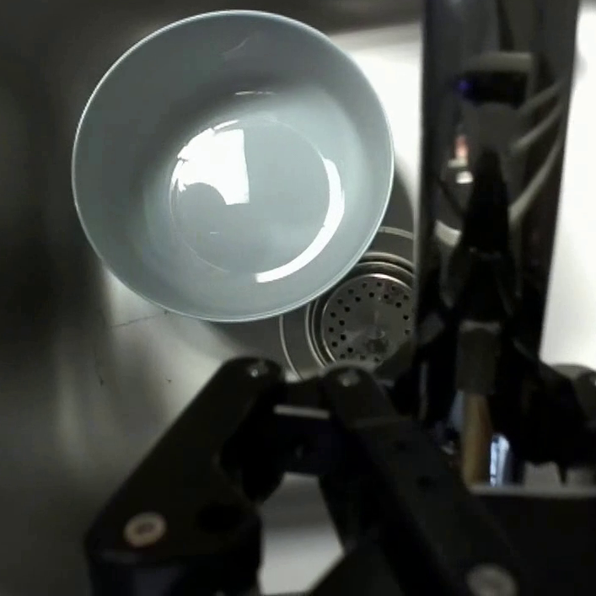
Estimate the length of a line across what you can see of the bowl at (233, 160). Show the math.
Physical size ≈ 18.2 cm
Opposite edges: (99, 255), (365, 78)
Size in the image = sqrt((365 - 99)^2 + (255 - 78)^2) = 320 px
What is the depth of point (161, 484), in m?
0.094
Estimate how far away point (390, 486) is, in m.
0.090
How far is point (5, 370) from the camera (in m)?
0.322
